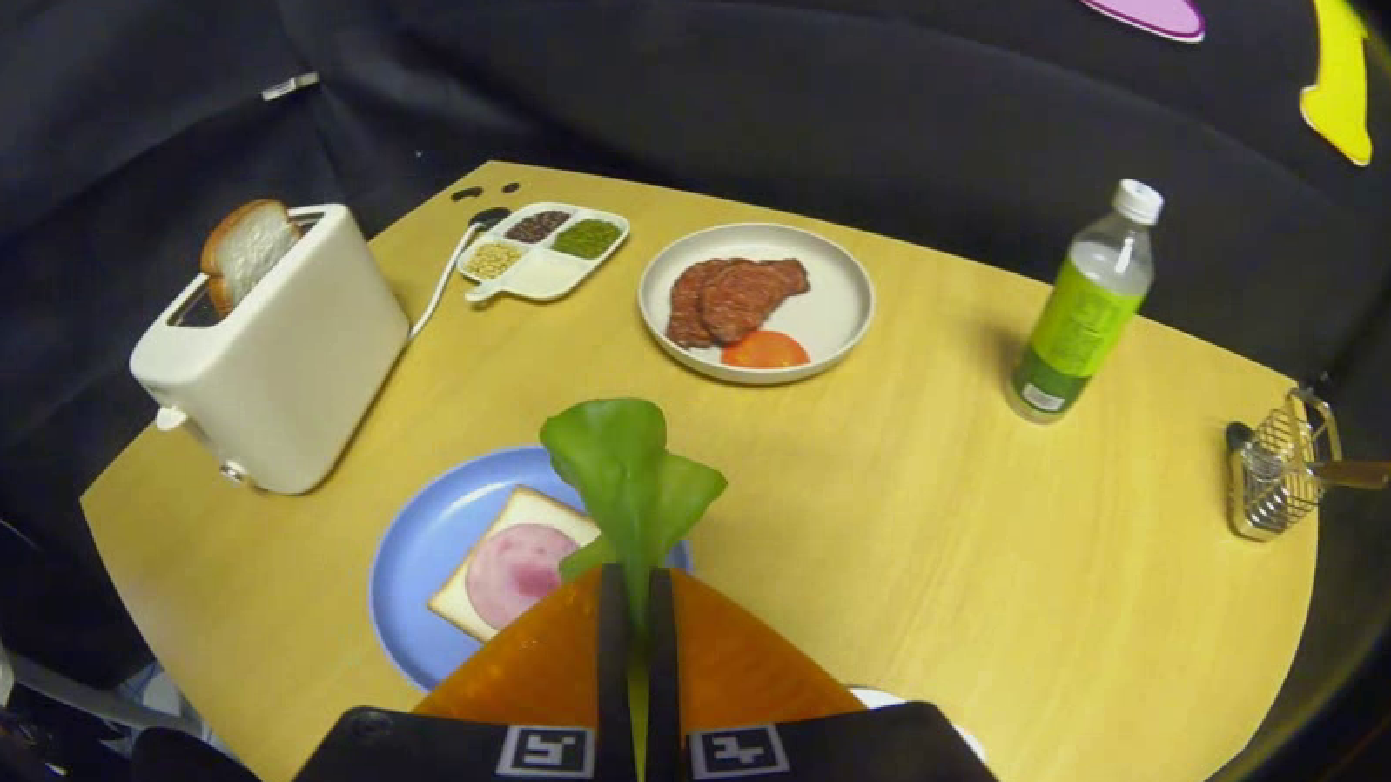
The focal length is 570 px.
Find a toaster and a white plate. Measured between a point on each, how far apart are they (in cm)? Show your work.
Toaster: at (262, 377), depth: about 32.5 cm
White plate: at (819, 316), depth: about 47.4 cm
Difference in the image plane: about 41.3 cm
Depth difference = 47.4 - 32.5 = 14.9 cm
Straight-line distance = sqrt(difference in the image plane^2 + depth difference^2) = sqrt(41.3^2 + 14.9^2) = 43.9 cm
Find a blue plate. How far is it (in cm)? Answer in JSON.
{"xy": [432, 533], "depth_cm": 33.6}
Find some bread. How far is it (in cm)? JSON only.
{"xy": [255, 237], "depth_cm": 33.7}
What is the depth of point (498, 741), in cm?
6.3
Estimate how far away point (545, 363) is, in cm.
47.4
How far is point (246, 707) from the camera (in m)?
0.25
